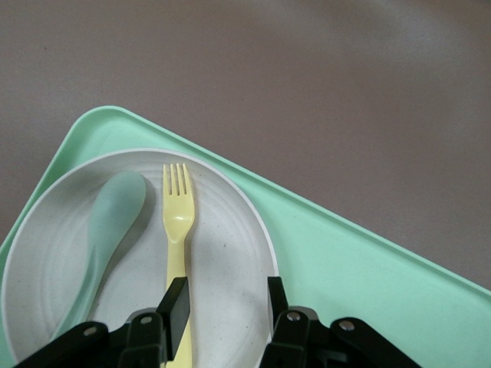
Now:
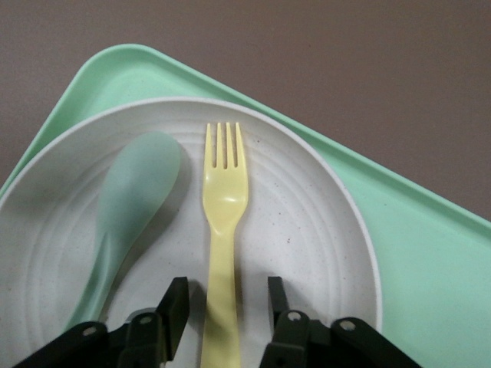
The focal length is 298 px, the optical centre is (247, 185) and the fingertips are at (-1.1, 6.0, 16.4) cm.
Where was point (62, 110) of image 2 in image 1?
[61, 156]
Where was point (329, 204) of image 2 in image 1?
[248, 219]
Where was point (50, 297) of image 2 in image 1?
[57, 291]
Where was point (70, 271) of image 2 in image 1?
[71, 272]
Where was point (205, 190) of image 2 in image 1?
[164, 211]
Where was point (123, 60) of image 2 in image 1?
[104, 116]
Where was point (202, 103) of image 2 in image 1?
[159, 152]
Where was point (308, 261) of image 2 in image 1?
[238, 259]
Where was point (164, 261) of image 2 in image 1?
[137, 262]
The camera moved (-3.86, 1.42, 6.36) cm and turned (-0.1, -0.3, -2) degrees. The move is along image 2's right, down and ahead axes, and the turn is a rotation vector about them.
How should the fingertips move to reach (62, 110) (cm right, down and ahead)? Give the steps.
In image 1: (61, 156)
Lens distortion: small
Without the rotation = (61, 156) rotated by (0.1, 0.3, 2) degrees = (64, 149)
Disparity in y = 149 - 110 = 39 px
Pixels from centre = 149 - 185 = -36 px
Depth = (focal length * move down - pixels from centre * move ahead) / disparity = (298 * 1.42 - (-36) * 6.36) / 39 = (423.16 - (-228.96)) / 39 = 652.12 / 39 = 16.7 cm
Right of the camera ~ -10.5 cm
Down from the camera ~ -4.3 cm
From the fingertips = (right, down, depth) - fingertips = (-10.5, -4.3, 16.7) - (-1.1, 6.0, 16.4) = (-9.4, -10.3, 0.3) cm
Between the fingers? no
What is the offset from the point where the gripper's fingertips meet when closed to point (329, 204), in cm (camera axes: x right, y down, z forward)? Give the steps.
In image 1: (248, 219)
Lens distortion: small
Without the rotation = (248, 219) rotated by (0.1, 0.3, 2) degrees = (248, 219)
Disparity in x = 248 - 329 = -81 px
Pixels from centre = 248 - 247 = 1 px
Depth = (focal length * move right - pixels from centre * move ahead) / disparity = (298 * (-3.86) - 1 * 6.36) / (-81) = (-1150.28 - 6.36) / (-81) = -1156.64 / (-81) = 14.3 cm
Right of the camera = (x - centre x) * depth / focal length = (329 - 247) * 14.3 / 298 = 3.9 cm
Down from the camera = (y - centre y) * depth / focal length = (204 - 185) * 14.3 / 298 = 0.9 cm
From the fingertips = (right, down, depth) - fingertips = (3.9, 0.9, 14.3) - (-1.1, 6.0, 16.4) = (5.0, -5.1, -2.1) cm
Between the fingers? no
